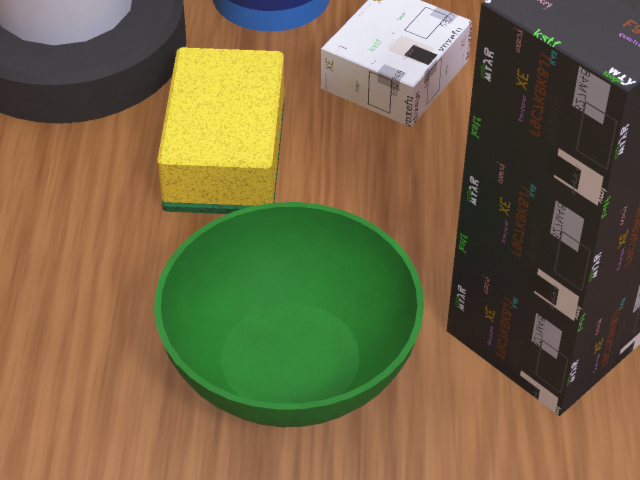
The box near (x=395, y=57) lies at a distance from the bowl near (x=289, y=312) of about 0.164 m.
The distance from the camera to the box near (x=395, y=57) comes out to 0.796 m.
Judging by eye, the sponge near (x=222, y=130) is 0.748 m from the camera.
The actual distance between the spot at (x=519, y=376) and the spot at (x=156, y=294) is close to 0.168 m.
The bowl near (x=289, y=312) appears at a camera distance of 0.712 m.
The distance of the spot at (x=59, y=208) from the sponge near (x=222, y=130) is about 0.093 m.
